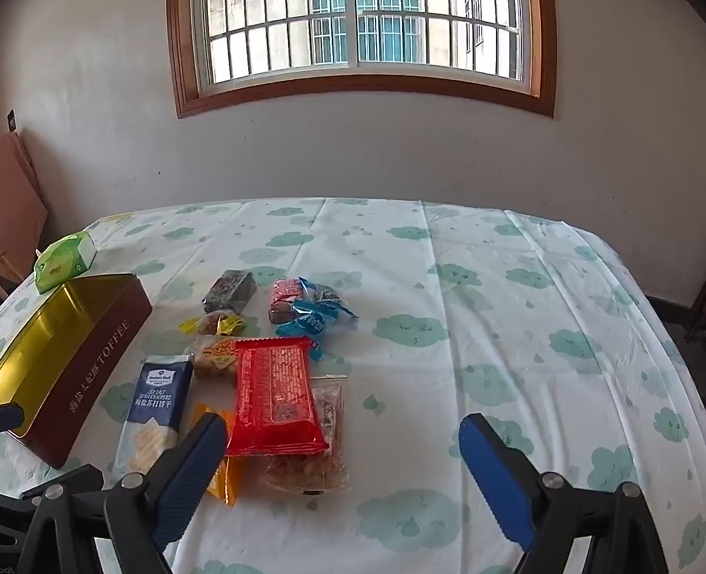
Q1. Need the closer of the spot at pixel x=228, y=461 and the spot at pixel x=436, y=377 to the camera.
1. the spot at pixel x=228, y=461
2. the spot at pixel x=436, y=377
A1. 1

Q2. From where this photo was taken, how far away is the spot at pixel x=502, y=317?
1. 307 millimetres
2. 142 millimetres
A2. 1

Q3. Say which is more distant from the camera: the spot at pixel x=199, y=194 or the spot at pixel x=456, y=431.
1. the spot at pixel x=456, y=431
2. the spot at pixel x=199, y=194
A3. 2

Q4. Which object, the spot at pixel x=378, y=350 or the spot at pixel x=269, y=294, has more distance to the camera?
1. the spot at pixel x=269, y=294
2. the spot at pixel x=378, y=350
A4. 1

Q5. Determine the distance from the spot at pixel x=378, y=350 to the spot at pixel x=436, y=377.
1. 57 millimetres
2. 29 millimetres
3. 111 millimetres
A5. 1

